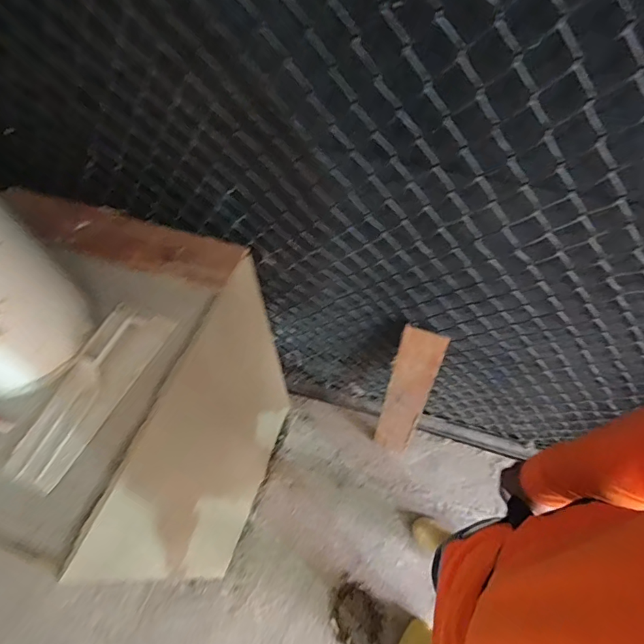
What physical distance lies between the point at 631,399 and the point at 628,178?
670 mm

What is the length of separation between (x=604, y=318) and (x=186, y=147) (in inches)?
34.45

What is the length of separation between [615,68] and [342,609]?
1.297 meters

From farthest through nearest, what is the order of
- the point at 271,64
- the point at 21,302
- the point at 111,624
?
the point at 111,624 > the point at 271,64 > the point at 21,302

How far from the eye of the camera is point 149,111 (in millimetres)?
758

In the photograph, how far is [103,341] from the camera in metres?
0.644

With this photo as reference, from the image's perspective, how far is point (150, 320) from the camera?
693 mm

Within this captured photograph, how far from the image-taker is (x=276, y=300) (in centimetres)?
115.4

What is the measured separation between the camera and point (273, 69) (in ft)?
2.051

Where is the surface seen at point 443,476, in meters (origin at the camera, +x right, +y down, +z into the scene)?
(0.387, 0.491, 1.351)

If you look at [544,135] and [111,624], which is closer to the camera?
[544,135]

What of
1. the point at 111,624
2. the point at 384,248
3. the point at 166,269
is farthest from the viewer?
the point at 111,624

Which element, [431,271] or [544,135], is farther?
[431,271]

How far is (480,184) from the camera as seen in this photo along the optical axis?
2.181ft

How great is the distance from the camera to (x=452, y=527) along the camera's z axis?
4.144ft

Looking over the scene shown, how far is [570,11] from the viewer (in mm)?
457

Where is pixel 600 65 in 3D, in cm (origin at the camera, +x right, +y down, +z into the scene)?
(31.9, -29.4, 48.7)

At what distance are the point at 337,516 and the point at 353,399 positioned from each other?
0.387 meters

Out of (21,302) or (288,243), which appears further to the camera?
(288,243)

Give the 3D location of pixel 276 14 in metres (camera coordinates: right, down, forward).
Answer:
(-0.060, -0.407, 0.562)

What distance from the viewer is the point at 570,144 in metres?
0.565

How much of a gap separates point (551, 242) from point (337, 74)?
0.436 metres

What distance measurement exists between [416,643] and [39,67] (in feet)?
4.646
